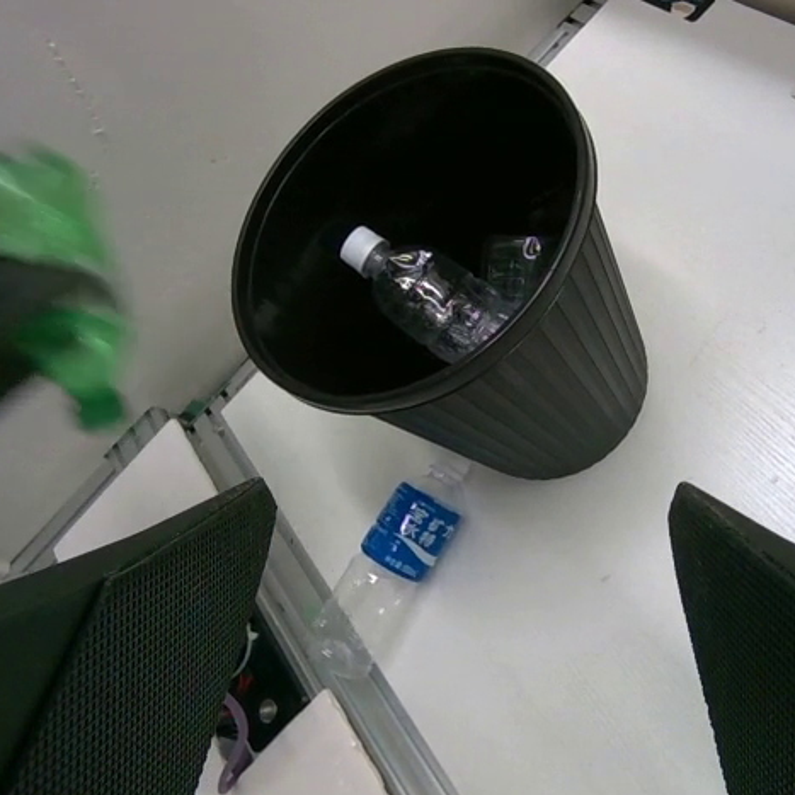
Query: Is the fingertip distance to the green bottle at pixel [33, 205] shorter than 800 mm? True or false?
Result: true
